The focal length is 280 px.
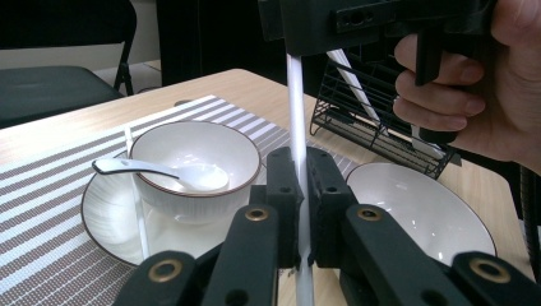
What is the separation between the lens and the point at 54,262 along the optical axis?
21.9cm

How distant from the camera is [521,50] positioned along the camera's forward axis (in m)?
0.133

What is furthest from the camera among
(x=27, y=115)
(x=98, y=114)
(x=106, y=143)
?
(x=27, y=115)

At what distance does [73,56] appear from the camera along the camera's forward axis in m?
1.381

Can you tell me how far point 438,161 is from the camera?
41.4 centimetres

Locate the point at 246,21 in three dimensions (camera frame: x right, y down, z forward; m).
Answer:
(-0.113, -0.620, 1.296)

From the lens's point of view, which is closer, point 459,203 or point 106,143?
point 459,203

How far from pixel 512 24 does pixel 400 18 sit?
0.051 meters

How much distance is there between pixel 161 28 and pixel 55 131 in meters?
1.140

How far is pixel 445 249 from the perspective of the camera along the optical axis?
9.06 inches

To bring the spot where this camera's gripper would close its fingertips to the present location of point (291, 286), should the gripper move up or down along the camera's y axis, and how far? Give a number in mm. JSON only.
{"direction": "down", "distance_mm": 109}

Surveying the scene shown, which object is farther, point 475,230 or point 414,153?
point 414,153

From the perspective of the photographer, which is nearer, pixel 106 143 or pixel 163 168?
pixel 163 168

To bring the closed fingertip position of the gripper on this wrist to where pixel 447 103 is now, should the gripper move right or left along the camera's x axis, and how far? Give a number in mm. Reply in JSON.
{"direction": "right", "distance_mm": 100}

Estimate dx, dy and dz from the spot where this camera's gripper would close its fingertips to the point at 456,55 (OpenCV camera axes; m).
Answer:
(0.095, -0.063, 0.042)

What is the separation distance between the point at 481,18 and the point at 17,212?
36.4 centimetres

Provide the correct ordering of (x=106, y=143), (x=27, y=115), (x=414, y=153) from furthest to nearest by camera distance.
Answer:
(x=27, y=115), (x=414, y=153), (x=106, y=143)

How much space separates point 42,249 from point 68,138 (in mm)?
171

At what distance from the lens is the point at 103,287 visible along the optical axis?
0.210 meters

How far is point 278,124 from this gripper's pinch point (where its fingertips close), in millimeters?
377

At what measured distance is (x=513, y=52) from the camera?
13.9 centimetres

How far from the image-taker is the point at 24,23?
0.638 meters

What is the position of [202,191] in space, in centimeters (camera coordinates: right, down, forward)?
(-6.5, 3.7, 26.3)

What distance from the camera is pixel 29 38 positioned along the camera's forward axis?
0.667 m

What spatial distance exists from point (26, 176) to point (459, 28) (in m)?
0.382

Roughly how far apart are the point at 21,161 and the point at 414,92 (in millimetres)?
389

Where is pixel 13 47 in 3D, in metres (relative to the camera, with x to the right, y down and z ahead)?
(-0.617, -0.252, 0.659)
